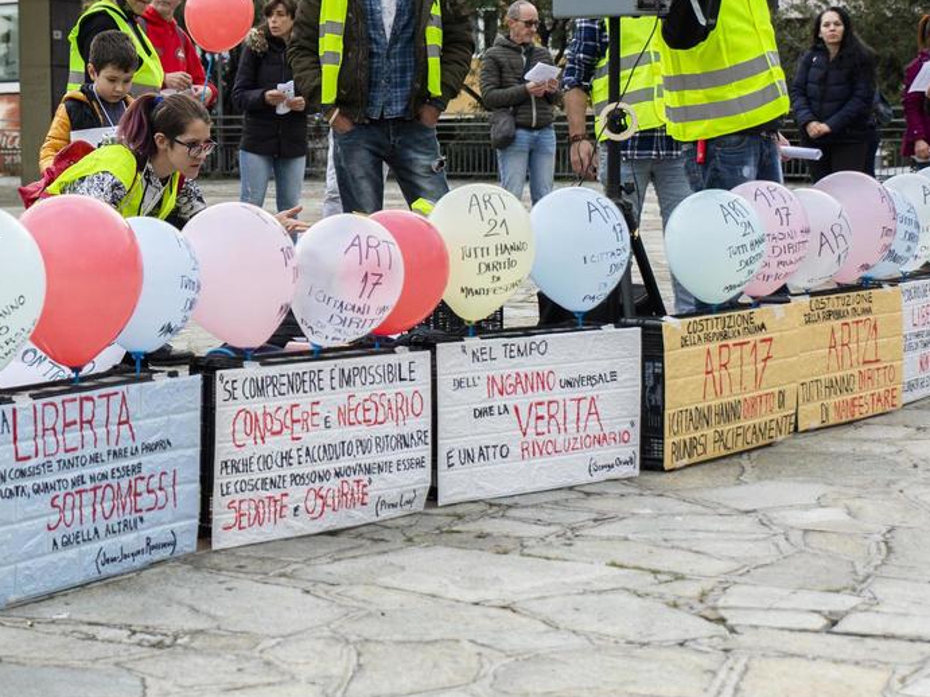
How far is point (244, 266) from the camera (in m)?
4.54
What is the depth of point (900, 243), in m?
6.79
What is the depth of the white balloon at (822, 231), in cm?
613.3
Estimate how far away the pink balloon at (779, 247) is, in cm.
589.8
